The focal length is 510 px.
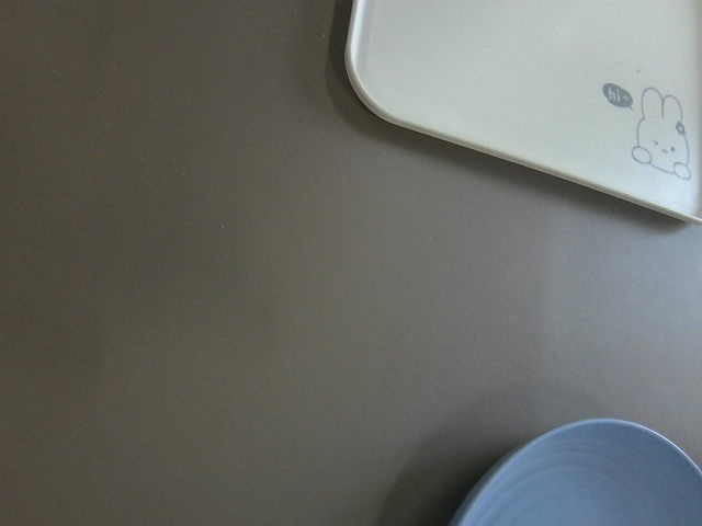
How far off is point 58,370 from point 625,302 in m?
0.33

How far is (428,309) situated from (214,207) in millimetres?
125

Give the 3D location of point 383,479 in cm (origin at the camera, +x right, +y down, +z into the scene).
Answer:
(1.6, 10.8, 25.7)

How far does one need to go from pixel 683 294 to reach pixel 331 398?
269 millimetres

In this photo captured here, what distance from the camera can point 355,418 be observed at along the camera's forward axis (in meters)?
0.26

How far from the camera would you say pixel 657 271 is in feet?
1.15

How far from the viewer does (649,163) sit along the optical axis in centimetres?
36.1

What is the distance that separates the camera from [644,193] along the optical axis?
0.35m

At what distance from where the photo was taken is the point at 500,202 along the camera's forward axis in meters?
0.31

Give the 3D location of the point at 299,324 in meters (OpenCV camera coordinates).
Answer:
(-0.026, 0.029, 0.253)

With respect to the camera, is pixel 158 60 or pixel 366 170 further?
pixel 366 170

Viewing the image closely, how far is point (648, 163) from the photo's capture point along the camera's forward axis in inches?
14.18

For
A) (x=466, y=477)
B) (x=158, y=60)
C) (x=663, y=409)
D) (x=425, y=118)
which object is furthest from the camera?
(x=663, y=409)

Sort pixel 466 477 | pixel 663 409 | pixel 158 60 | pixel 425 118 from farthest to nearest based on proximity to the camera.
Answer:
pixel 663 409, pixel 425 118, pixel 466 477, pixel 158 60

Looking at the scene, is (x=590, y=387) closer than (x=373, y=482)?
No

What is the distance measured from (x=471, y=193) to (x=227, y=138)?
0.14m

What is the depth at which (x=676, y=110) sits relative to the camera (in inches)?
15.02

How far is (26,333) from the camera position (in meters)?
0.21

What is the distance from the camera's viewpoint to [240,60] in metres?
0.26

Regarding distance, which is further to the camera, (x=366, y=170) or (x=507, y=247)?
(x=507, y=247)

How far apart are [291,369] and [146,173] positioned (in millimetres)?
115

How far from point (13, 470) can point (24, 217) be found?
4.05 inches

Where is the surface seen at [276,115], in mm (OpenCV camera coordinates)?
(-39, -78, 265)
